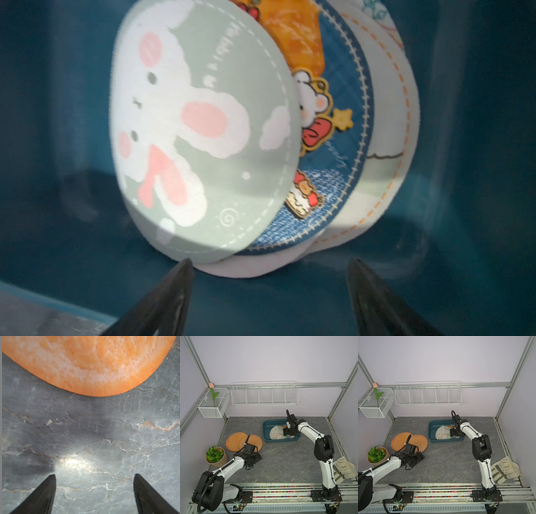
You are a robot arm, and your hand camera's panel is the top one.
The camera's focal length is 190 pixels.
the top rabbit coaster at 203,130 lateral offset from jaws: 2in left
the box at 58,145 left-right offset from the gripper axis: 8in left
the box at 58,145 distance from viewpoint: 7in
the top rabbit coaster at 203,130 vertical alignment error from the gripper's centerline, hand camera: 2in up
